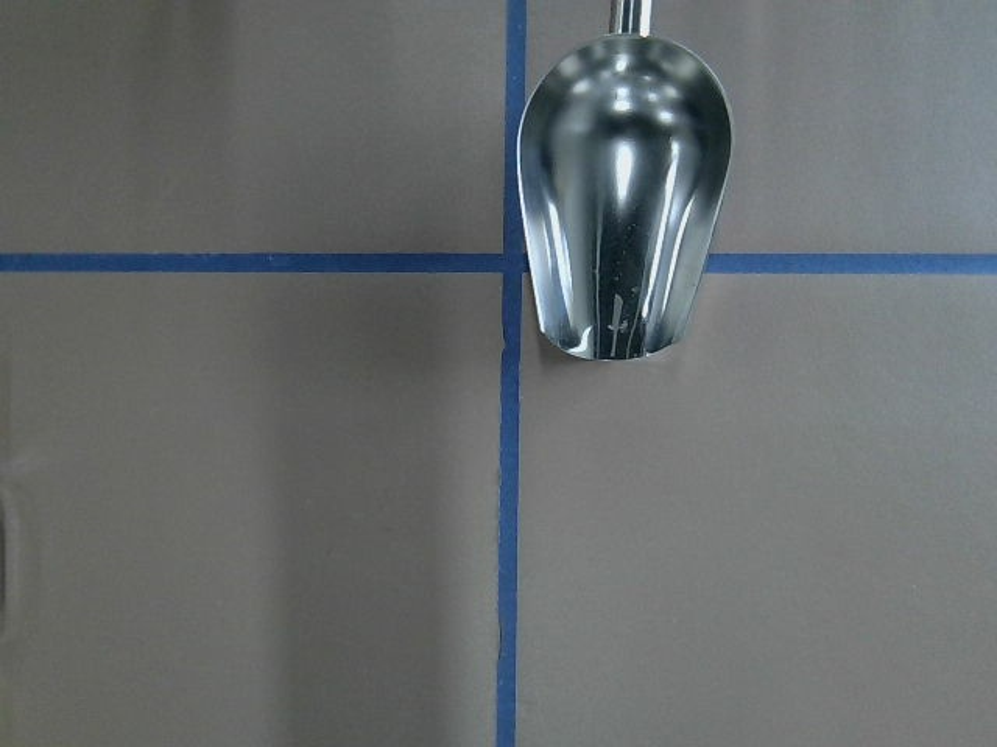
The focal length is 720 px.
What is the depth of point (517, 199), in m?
0.37
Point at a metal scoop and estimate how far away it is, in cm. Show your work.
Location: (625, 131)
Edges: (519, 179), (725, 179)
Size in pixels = 725 - 519 = 206 px
True size ≈ 9.3 cm
Depth = focal length * true size / size in pixels = 720 * 9.3 / 206 = 32.5 cm
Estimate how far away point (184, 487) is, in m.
0.38
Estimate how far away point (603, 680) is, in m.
0.37
